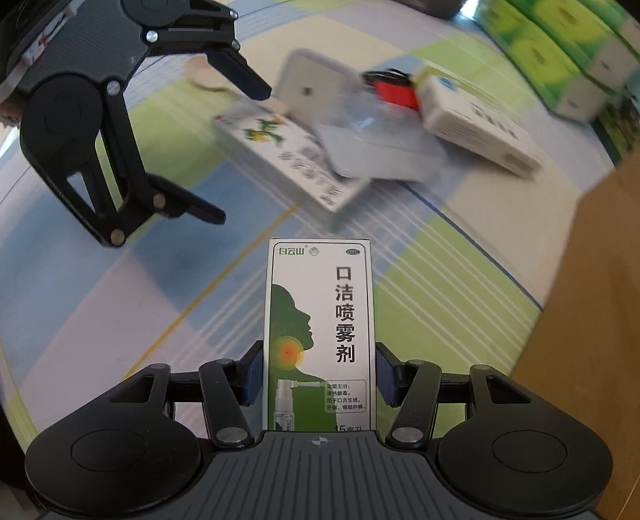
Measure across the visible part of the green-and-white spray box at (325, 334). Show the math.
Actual size ≈ 4.9 cm
Edges: (264, 334), (374, 335)
Size in pixels = sqrt((374 - 264)^2 + (335 - 334)^2) = 110 px
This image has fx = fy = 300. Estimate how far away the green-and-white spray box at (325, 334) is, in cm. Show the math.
Distance from the camera = focal length * actual size / size in pixels = 300 * 4.9 / 110 = 13.4 cm
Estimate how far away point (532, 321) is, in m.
0.177
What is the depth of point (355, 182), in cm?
17.3
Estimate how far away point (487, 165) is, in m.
0.214
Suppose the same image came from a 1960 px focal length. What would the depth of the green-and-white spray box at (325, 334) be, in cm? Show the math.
Distance from the camera = focal length * actual size / size in pixels = 1960 * 4.9 / 110 = 87.3 cm
